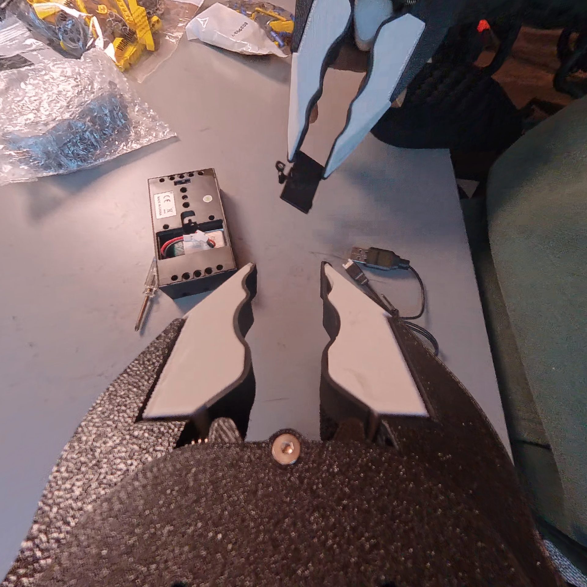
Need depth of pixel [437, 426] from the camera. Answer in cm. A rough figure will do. 6 centimeters
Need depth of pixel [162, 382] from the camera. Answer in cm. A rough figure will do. 7 centimeters
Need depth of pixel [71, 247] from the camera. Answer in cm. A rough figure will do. 21 centimeters
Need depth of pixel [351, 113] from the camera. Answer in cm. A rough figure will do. 17 centimeters
